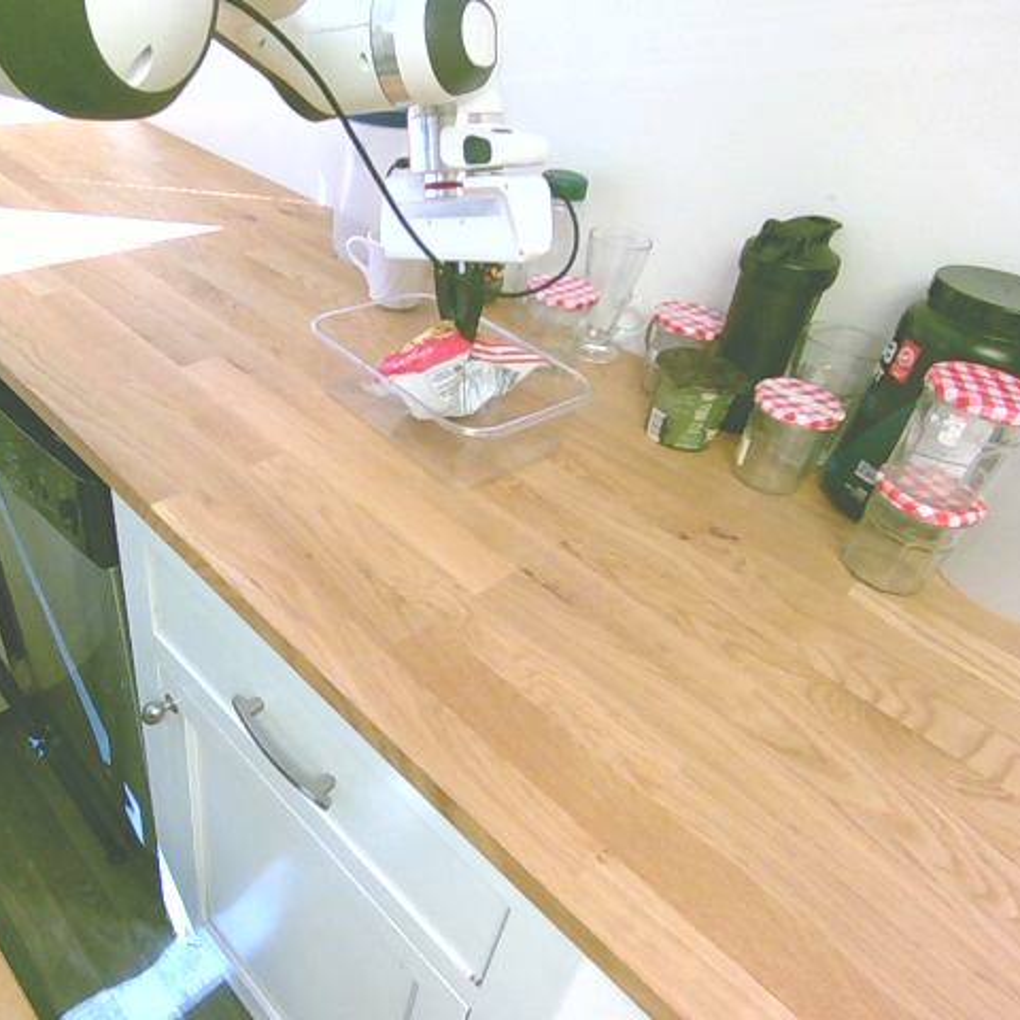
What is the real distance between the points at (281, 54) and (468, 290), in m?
0.260
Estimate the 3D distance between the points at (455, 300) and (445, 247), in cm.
5.0
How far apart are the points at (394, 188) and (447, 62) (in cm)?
19.4
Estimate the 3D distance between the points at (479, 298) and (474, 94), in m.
0.177
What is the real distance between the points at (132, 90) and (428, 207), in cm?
49.5
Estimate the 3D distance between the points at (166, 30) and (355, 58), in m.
0.367
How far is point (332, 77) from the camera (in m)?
0.658
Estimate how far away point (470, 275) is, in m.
0.777
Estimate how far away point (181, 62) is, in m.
0.339
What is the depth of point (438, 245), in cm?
78.6
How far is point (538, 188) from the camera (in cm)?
70.6
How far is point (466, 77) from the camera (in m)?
0.644
